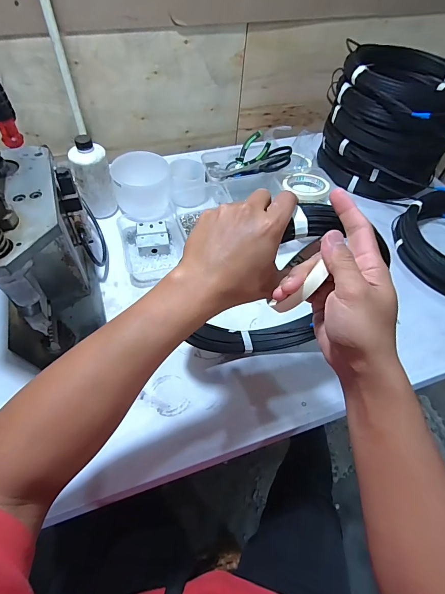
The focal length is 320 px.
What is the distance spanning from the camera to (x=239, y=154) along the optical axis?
30.72 inches

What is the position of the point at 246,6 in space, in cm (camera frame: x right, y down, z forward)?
(5.4, -69.1, 78.1)

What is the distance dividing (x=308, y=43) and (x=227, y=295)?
3.131ft

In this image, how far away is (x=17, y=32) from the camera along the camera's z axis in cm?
68.5

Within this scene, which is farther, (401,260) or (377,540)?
(401,260)

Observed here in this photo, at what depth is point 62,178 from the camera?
0.501m

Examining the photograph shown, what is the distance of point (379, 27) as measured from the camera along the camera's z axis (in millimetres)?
934

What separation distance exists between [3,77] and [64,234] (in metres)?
0.538

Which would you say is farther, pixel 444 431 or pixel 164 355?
pixel 444 431

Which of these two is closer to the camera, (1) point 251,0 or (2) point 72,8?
(2) point 72,8

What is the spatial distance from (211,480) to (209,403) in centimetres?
72.2

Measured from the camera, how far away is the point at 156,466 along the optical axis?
430mm

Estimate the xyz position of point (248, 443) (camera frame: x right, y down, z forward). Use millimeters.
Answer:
(34, 205, 454)

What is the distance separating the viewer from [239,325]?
0.576m

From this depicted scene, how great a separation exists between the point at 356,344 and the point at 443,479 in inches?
5.24

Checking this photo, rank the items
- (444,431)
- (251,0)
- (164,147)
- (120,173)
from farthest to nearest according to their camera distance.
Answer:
(444,431) > (164,147) > (251,0) > (120,173)

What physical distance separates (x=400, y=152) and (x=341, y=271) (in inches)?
22.15

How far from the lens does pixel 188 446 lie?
445mm

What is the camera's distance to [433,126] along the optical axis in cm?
62.3

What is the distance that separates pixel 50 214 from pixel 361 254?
13.75 inches

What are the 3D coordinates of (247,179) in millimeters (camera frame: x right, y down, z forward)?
(53, -265, 741)

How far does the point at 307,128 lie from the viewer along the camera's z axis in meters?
1.099

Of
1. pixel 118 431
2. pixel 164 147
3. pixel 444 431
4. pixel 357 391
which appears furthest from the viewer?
pixel 444 431
